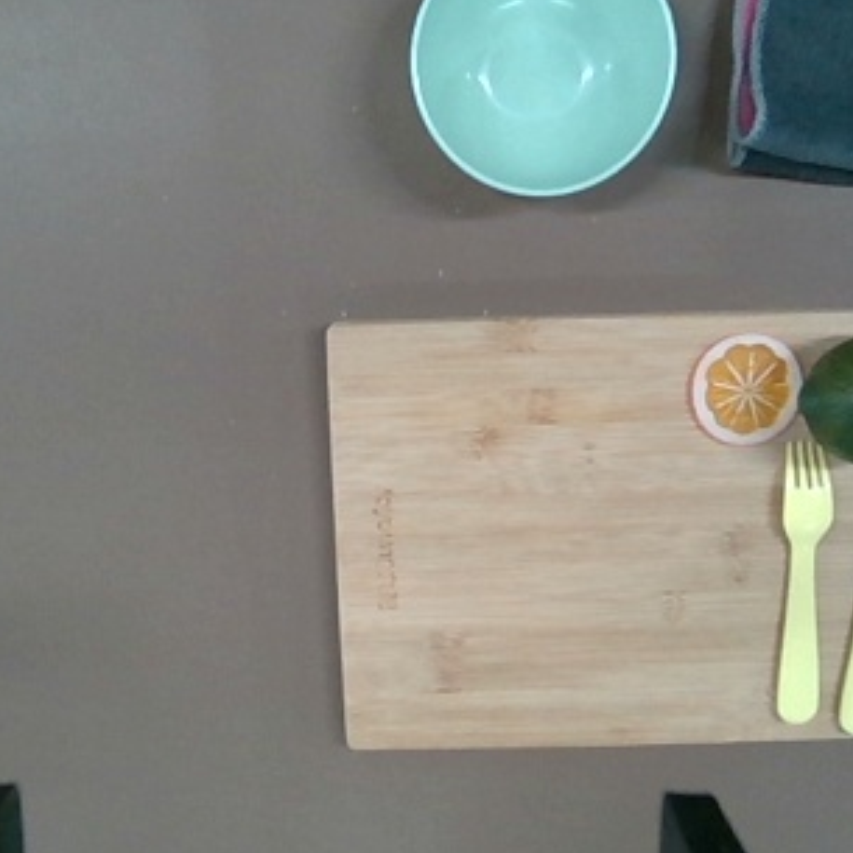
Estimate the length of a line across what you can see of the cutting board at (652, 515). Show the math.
Real size ≈ 23.6 cm
Edge pixels: (648, 318), (658, 743)
Size in pixels = √((658 - 648)² + (743 - 318)²) = 425 px
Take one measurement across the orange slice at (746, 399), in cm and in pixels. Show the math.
Real size ≈ 5.6 cm
Edge pixels: (746, 334), (746, 443)
Size in pixels = 443 - 334 = 109 px
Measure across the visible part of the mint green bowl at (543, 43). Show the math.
Real size ≈ 12.1 cm
Edge pixels: (412, 57), (675, 57)
Size in pixels = 675 - 412 = 263 px
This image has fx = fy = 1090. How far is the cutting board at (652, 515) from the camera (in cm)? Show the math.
Distance from the camera = focal length × real size / size in pixels = 1090 × 23.6 / 425 = 60.5 cm
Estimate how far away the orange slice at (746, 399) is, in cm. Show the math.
Distance from the camera = focal length × real size / size in pixels = 1090 × 5.6 / 109 = 56.0 cm
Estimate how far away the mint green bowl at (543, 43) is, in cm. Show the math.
Distance from the camera = focal length × real size / size in pixels = 1090 × 12.1 / 263 = 50.1 cm
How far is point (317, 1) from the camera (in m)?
0.534
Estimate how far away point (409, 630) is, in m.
0.586
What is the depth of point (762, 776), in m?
0.615
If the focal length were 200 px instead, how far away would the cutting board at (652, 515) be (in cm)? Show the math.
Distance from the camera = focal length × real size / size in pixels = 200 × 23.6 / 425 = 11.1 cm
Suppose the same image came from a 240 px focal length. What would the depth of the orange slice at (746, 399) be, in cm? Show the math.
Distance from the camera = focal length × real size / size in pixels = 240 × 5.6 / 109 = 12.3 cm
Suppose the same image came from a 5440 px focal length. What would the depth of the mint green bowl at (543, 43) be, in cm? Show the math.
Distance from the camera = focal length × real size / size in pixels = 5440 × 12.1 / 263 = 250.3 cm
